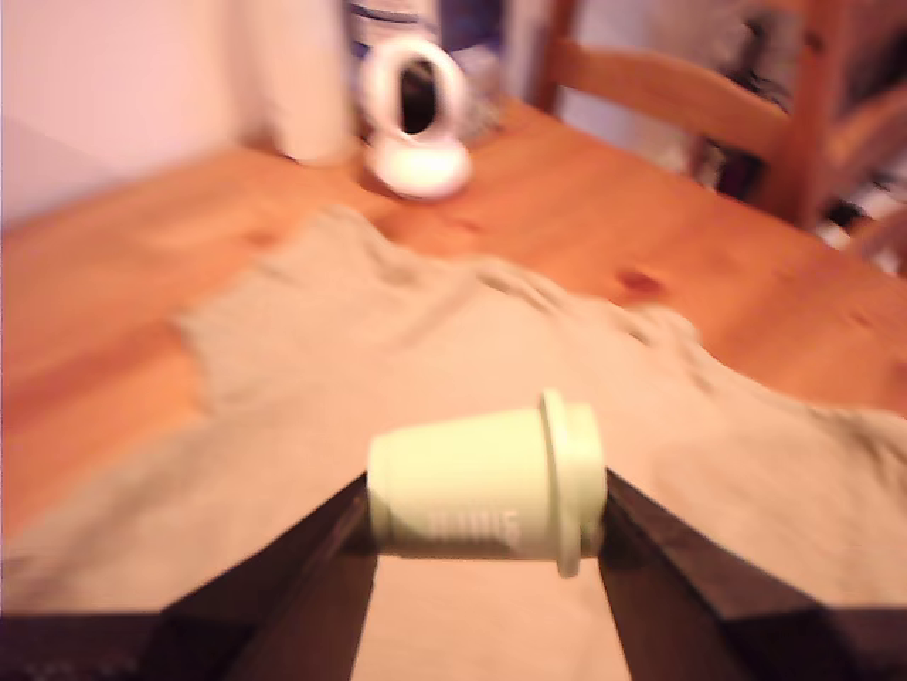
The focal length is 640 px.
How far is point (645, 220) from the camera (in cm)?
53.2
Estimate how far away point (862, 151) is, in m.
0.590
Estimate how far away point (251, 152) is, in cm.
60.9
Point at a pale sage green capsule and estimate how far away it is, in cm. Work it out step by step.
Pixel: (489, 483)
Edge pixels: (369, 461), (605, 489)
Span in the image = sqrt((605 - 369)^2 + (489 - 461)^2) = 238 px
True span: about 4.4 cm
Distance from the camera = focal length * true span / span in the image = 640 * 4.4 / 238 = 11.8 cm
